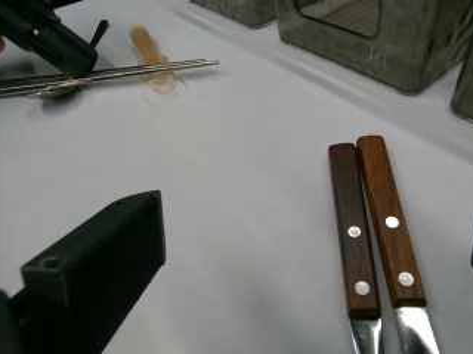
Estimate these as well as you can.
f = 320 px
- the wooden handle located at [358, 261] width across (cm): 1.3
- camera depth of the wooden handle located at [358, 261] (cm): 13.6
